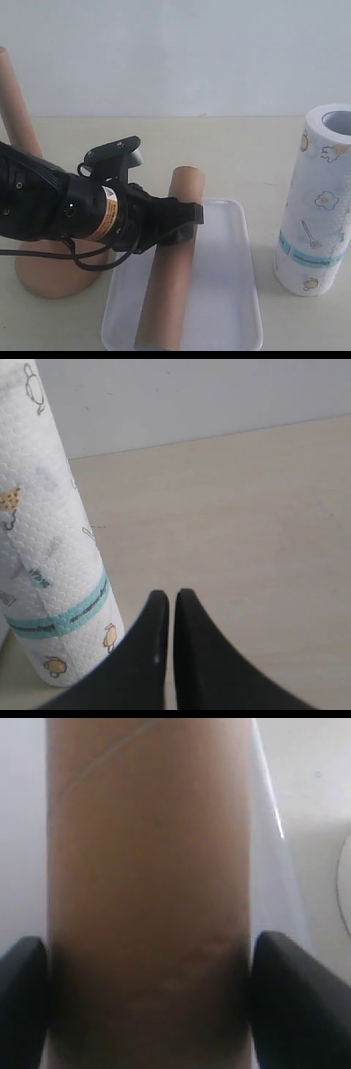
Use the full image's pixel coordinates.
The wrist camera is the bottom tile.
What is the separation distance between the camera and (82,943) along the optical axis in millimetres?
103

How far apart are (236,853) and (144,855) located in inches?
0.75

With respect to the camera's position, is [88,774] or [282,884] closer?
[88,774]

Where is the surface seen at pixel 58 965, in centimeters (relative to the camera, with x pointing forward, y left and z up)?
(11.0, 2.3, -1.4)

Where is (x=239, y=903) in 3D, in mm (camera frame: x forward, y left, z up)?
(108, -12, -2)

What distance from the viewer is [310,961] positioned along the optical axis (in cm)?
10.4

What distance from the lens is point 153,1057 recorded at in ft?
0.338

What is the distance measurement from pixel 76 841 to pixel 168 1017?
0.036 meters

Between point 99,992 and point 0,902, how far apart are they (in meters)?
0.090

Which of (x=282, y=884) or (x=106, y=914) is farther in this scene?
(x=282, y=884)

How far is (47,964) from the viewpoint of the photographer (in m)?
0.110

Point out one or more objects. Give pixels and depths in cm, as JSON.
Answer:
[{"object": "tube", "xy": [147, 834], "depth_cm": 9.7}]

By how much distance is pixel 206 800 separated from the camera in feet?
0.326

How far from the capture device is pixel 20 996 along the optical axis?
92 millimetres

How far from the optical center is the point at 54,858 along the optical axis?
0.107m

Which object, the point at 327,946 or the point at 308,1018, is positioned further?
the point at 327,946

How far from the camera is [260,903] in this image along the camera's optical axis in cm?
23.2

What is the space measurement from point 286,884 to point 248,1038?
0.431 feet
